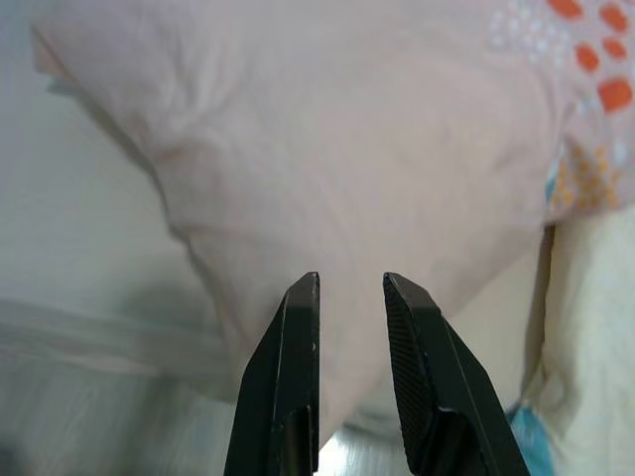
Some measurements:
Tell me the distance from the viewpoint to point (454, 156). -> 25.9 cm
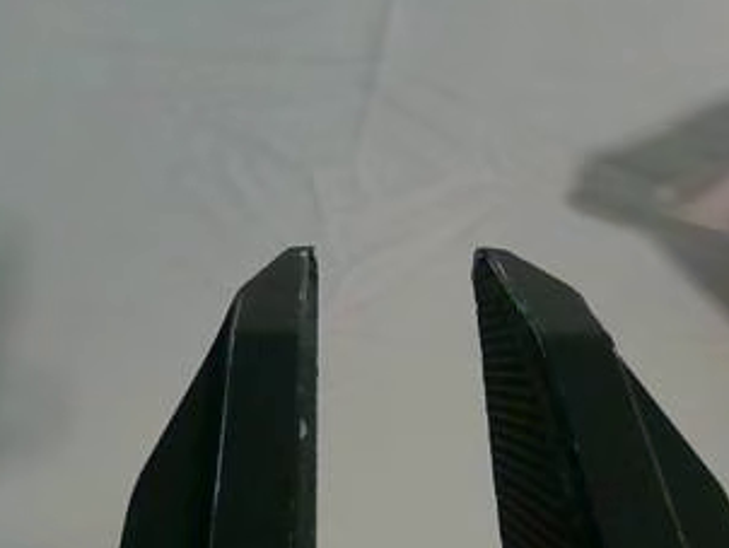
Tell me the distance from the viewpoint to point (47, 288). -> 37.9 cm
